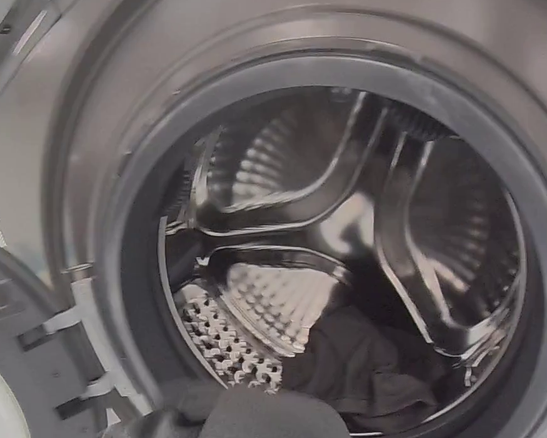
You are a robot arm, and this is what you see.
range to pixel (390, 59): 151mm.
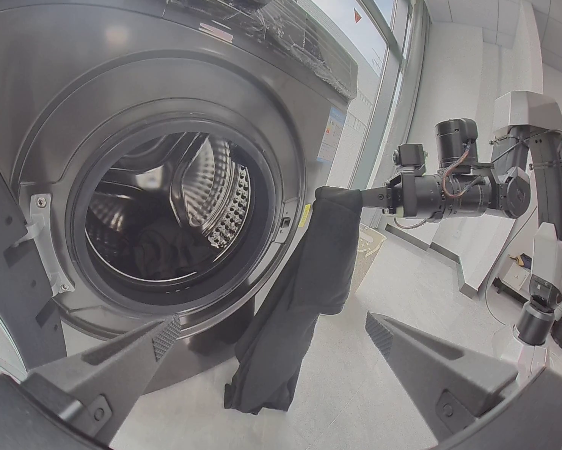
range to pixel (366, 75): 1415mm.
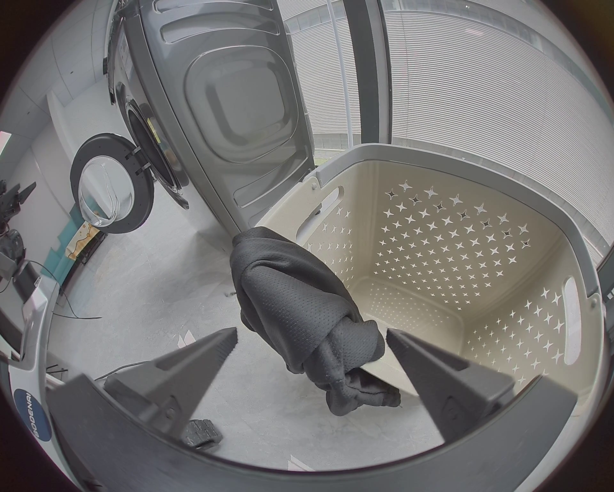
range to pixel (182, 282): 606mm.
